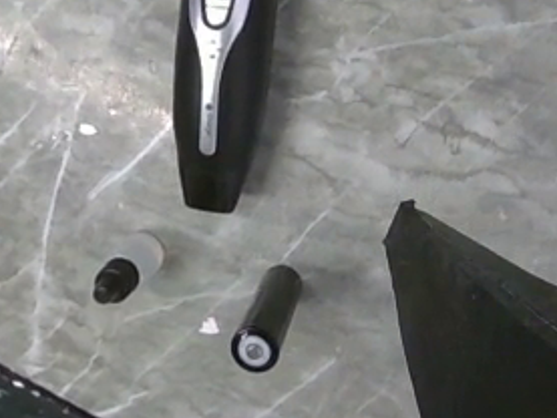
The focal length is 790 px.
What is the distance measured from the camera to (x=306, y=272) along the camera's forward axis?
0.357 meters

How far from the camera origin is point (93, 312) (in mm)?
380

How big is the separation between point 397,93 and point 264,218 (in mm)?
79

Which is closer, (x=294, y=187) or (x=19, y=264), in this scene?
(x=294, y=187)

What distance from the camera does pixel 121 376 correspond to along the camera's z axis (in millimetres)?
387

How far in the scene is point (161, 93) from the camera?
1.131 ft

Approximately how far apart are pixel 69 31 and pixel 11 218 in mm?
97

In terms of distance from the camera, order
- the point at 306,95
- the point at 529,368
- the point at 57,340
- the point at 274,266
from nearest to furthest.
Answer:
1. the point at 529,368
2. the point at 306,95
3. the point at 274,266
4. the point at 57,340

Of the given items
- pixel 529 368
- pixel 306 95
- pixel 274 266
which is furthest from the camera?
pixel 274 266

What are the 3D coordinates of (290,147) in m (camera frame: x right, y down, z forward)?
(0.005, -0.027, 0.342)

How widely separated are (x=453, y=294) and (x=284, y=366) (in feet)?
0.856

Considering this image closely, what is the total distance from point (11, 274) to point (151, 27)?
0.143 m

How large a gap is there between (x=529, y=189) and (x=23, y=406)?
0.263 m

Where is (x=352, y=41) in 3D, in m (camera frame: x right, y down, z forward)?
(0.030, -0.069, 0.326)

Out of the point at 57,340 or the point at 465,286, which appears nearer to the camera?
the point at 465,286

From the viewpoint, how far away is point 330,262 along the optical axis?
354mm

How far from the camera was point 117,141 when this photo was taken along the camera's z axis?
1.163 feet

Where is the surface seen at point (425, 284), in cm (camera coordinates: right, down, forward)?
(2.3, 1.2, 13.2)

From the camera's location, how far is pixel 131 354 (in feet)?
1.256

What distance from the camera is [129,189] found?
0.360 meters

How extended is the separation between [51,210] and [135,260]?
55 mm

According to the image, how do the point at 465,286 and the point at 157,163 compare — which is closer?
the point at 465,286

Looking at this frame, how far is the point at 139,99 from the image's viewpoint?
0.347 m
